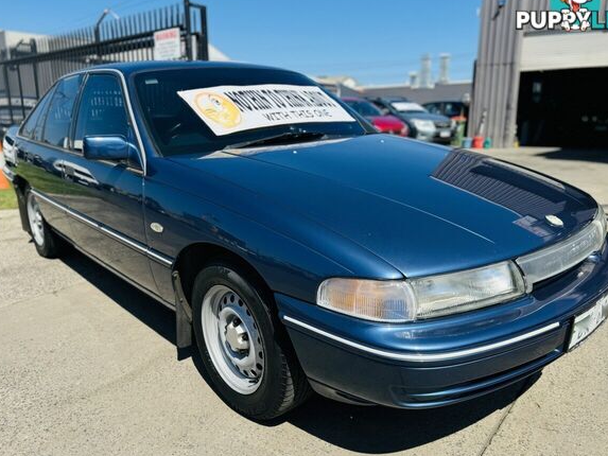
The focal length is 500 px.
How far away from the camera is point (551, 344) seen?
195 cm

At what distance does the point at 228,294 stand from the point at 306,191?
0.62m

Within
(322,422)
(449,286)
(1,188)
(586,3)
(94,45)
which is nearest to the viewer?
(449,286)

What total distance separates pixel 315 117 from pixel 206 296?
56.5 inches

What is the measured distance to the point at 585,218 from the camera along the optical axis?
2357 mm

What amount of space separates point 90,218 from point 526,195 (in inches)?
104

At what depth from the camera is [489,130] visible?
15.7m

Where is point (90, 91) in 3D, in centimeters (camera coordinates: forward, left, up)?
(349, 148, 95)

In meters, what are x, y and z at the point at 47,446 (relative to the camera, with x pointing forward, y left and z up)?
(2.22, 1.13, -0.96)

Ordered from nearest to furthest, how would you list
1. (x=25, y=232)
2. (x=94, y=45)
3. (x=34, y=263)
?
(x=34, y=263)
(x=25, y=232)
(x=94, y=45)

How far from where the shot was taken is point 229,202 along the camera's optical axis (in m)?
2.16

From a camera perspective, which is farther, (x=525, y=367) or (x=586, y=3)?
(x=586, y=3)

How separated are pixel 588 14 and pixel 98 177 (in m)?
15.1

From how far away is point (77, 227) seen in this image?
11.8ft

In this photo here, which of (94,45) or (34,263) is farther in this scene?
(94,45)

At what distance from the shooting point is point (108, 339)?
10.4 feet

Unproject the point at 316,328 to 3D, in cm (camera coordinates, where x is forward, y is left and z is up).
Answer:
(182, -5, -36)

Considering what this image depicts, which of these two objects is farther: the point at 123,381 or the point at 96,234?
the point at 96,234

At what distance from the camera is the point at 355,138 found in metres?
3.19

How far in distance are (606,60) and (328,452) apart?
610 inches

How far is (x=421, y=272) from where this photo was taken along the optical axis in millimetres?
1755

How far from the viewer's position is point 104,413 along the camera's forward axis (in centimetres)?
245

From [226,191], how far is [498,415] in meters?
1.65
